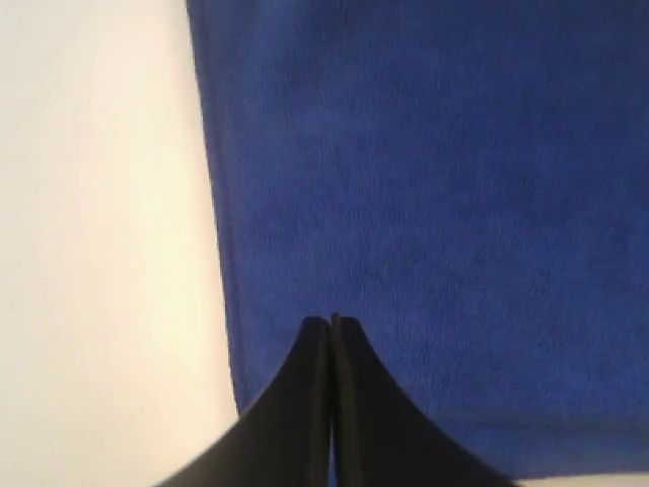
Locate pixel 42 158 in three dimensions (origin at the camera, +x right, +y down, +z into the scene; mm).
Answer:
(-98, -22, 177)

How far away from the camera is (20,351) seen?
0.20 m

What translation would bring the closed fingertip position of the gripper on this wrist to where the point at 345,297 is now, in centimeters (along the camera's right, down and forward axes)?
(0.6, -0.4, 6.1)

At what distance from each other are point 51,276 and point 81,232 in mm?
22

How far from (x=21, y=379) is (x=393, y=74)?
0.601 ft

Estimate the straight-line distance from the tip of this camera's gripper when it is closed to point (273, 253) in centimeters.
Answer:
6.5

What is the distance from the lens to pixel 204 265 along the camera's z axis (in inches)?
7.29

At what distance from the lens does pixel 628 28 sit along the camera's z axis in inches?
6.23

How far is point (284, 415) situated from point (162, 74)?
129 mm

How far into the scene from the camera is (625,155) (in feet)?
0.55

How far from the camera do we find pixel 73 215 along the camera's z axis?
0.18 m

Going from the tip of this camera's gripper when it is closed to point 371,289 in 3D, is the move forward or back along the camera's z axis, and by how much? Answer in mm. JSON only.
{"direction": "forward", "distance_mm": 59}

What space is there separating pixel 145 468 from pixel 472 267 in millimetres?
154

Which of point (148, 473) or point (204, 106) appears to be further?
point (148, 473)

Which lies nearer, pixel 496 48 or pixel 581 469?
pixel 496 48

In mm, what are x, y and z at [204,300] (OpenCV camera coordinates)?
(-45, 30, 189)

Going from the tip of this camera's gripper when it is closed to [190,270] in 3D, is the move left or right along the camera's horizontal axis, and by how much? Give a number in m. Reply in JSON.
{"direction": "left", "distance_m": 0.051}

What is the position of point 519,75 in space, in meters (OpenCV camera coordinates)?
(0.064, -0.047, 0.163)

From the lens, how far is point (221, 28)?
162 mm

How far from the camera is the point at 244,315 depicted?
184mm

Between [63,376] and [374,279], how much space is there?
12.8 centimetres

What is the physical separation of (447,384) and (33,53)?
18.3 centimetres

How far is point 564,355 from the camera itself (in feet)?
0.60

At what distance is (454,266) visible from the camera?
0.18m

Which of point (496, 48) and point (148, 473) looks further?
point (148, 473)
